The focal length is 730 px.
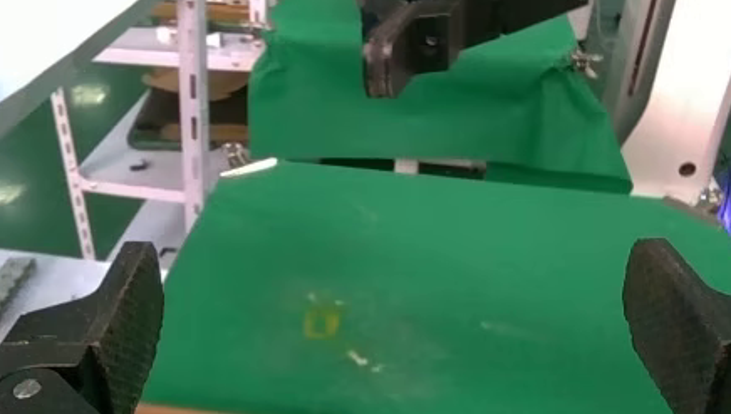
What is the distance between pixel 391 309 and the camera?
0.70 meters

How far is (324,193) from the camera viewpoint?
2.834ft

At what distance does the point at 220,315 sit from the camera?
0.67 m

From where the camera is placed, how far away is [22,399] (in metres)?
0.10

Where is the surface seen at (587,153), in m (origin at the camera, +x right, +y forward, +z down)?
(0.409, 1.364, -0.099)

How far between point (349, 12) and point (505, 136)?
398 millimetres

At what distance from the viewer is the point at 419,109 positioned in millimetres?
1428

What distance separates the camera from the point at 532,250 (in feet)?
2.61

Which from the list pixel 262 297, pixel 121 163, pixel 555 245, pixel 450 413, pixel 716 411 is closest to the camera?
pixel 716 411

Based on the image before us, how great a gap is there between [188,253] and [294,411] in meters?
0.24

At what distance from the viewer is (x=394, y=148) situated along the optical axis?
4.825 ft

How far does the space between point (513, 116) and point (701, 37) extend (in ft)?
2.19

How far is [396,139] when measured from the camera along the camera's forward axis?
1460 millimetres

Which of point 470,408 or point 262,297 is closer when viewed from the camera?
point 470,408

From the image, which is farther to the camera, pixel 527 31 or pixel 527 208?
pixel 527 31

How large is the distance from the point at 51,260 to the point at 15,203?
1.41 metres

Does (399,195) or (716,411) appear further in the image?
(399,195)

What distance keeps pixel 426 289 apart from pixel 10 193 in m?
1.87

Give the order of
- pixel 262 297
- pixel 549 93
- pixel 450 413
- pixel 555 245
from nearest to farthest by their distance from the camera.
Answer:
pixel 450 413 → pixel 262 297 → pixel 555 245 → pixel 549 93

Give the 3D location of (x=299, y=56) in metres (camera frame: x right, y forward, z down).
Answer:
(-0.126, 1.376, -0.284)

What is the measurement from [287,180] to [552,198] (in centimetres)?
32.0

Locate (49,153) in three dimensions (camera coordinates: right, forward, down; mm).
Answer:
(-1063, 2413, -180)

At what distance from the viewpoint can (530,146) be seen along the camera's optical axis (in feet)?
4.71
